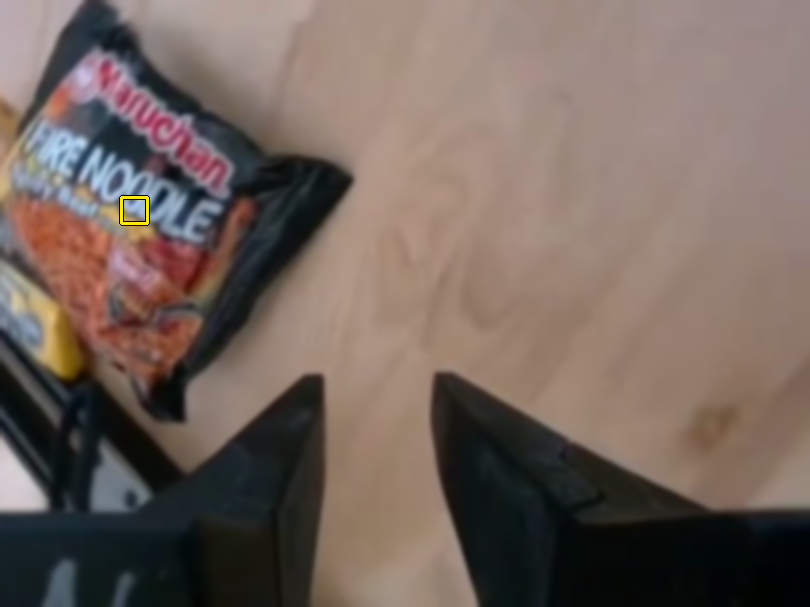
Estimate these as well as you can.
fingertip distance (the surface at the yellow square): 14.5 cm
